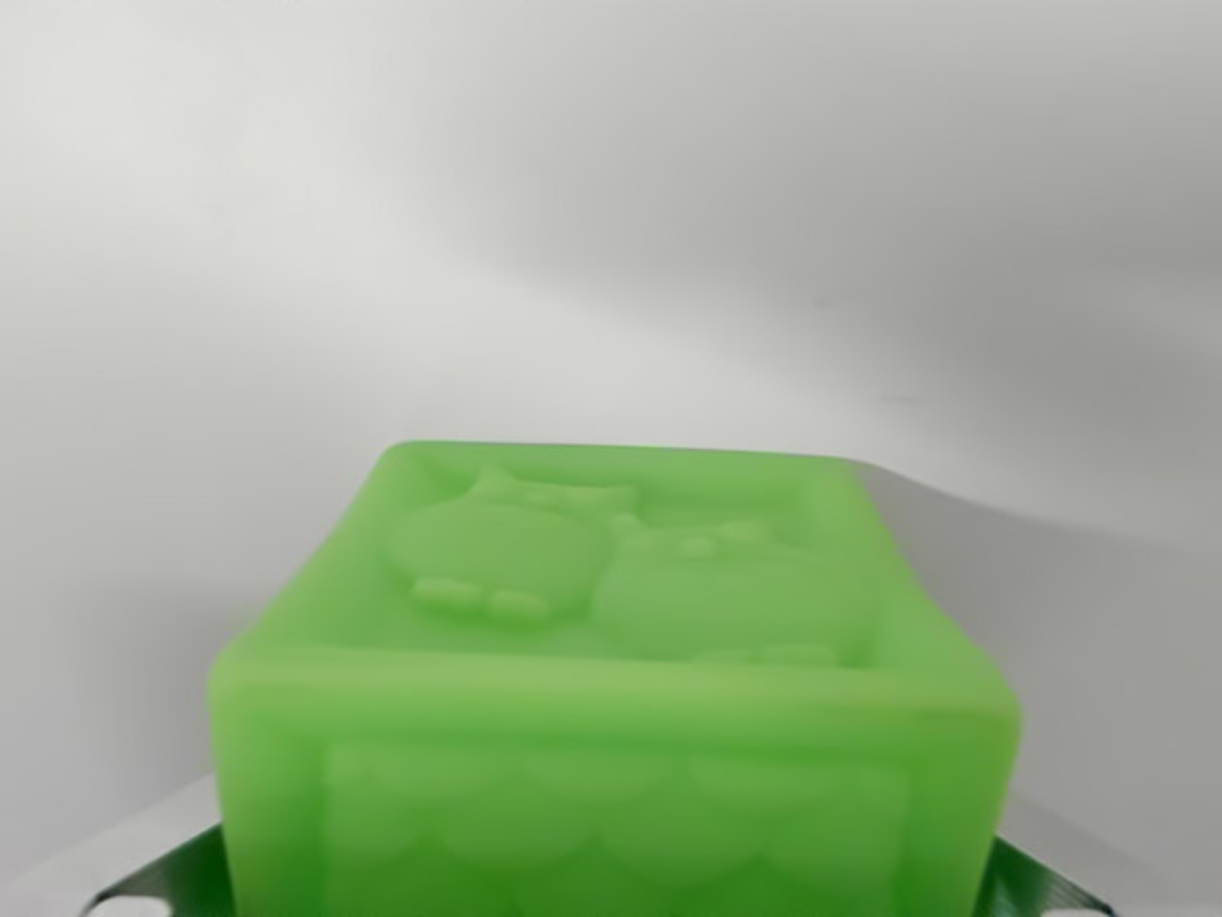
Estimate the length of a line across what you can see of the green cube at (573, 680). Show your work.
Physical size ≈ 5.5 cm
Opposite edges: (212, 680), (1003, 680)
Size in pixels = 1003 − 212 = 791 px
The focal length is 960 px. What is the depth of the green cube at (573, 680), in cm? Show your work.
Depth = focal length × physical size ÷ size in pixels = 960 × 5.5 ÷ 791 = 6.7 cm
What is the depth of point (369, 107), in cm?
10.1
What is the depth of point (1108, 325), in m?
0.11
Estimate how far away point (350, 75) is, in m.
0.10
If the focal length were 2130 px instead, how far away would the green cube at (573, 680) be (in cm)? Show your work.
Depth = focal length × physical size ÷ size in pixels = 2130 × 5.5 ÷ 791 = 14.8 cm
